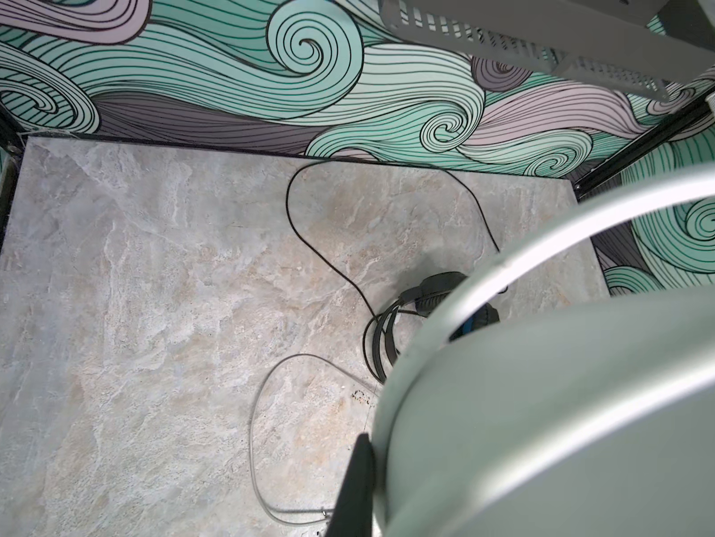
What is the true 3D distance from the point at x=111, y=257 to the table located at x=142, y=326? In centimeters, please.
Approximately 10.9 centimetres.
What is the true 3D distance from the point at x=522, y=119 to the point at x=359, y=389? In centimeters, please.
Approximately 59.0 centimetres.
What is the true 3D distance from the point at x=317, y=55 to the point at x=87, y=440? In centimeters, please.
Approximately 57.5 centimetres.
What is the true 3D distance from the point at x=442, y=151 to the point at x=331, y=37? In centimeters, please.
Approximately 32.2 centimetres.
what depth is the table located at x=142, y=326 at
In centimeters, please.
Approximately 45.4 centimetres.
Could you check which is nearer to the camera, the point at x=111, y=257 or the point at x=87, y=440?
The point at x=87, y=440.
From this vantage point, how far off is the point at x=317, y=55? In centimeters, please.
Approximately 46.1 centimetres.
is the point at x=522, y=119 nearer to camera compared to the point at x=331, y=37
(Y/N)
N.
